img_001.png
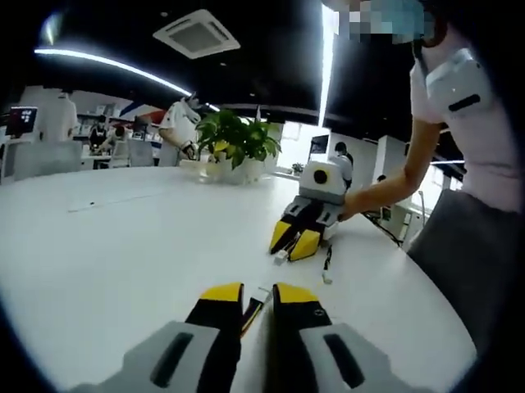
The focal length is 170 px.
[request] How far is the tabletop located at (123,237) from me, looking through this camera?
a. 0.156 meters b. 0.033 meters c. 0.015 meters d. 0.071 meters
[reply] a
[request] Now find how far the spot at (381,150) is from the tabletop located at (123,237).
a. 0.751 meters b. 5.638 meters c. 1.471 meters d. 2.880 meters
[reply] b
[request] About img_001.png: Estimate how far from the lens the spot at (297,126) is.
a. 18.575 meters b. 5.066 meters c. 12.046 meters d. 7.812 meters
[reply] b
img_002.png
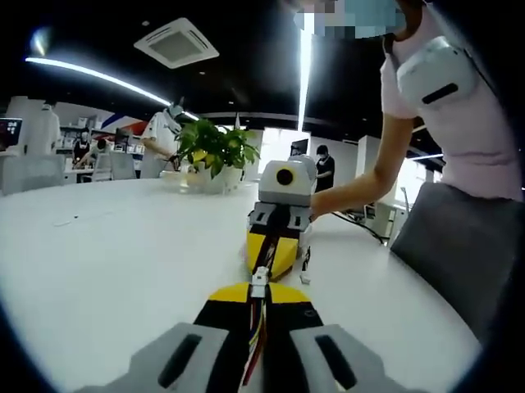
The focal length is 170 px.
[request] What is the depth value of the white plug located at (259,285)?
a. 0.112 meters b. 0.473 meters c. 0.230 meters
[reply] a
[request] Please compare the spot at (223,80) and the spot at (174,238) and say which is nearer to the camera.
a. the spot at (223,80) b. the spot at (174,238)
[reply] b
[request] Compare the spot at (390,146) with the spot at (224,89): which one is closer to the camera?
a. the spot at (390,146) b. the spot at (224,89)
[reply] a
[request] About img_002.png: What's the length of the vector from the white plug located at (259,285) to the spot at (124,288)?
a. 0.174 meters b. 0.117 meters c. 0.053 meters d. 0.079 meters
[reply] b
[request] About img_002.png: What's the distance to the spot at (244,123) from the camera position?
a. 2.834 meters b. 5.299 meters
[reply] b
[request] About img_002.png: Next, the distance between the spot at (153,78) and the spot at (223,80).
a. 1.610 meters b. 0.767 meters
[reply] a
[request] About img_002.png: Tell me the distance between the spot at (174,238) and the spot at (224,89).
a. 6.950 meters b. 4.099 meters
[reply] b
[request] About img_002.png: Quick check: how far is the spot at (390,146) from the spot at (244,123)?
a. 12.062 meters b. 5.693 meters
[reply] b
